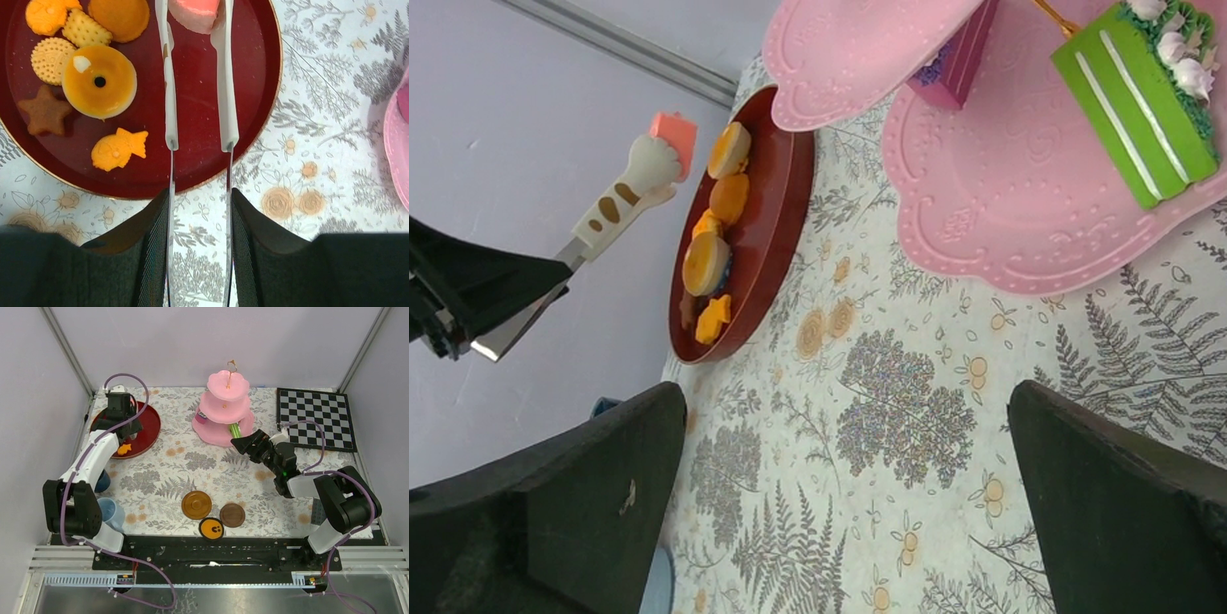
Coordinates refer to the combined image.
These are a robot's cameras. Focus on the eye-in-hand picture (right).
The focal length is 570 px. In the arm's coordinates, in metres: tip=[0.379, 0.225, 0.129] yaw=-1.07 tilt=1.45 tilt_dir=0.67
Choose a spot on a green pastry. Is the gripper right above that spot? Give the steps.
Green pastry: pixel (1130, 112)
Spot straight below the gripper: (1121, 461)
Error right in the picture ≈ 0.054 m
Error up in the picture ≈ 0.112 m
Picture right, in the arm's axes = (cos(yaw), sin(yaw)) = (cos(-1.07), sin(-1.07)) = (0.480, -0.877)
Picture up, in the arm's axes = (-sin(yaw), cos(yaw)) = (0.877, 0.480)
Move = error right · picture right + error up · picture up = 0.054 · (0.480, -0.877) + 0.112 · (0.877, 0.480) = (0.124, 0.006) m
Target = tip + move = (0.379, 0.225) + (0.124, 0.006) = (0.503, 0.231) m
Distance to move = √(0.124² + 0.006²) = 0.124 m
Lined up (within 0.02 m)? 0.124 ≥ 0.02, so no
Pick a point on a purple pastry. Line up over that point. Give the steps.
Purple pastry: pixel (958, 69)
Spot straight below the gripper: (1121, 461)
Error right in the picture ≈ -0.028 m
Error up in the picture ≈ 0.230 m
Picture right, in the arm's axes = (cos(yaw), sin(yaw)) = (cos(-1.07), sin(-1.07)) = (0.480, -0.877)
Picture up, in the arm's axes = (-sin(yaw), cos(yaw)) = (0.877, 0.480)
Move = error right · picture right + error up · picture up = -0.028 · (0.480, -0.877) + 0.230 · (0.877, 0.480) = (0.188, 0.135) m
Target = tip + move = (0.379, 0.225) + (0.188, 0.135) = (0.567, 0.360) m
Distance to move = √(0.188² + 0.135²) = 0.231 m
Lined up before moving (within 0.02 m)? 0.231 ≥ 0.02, so no
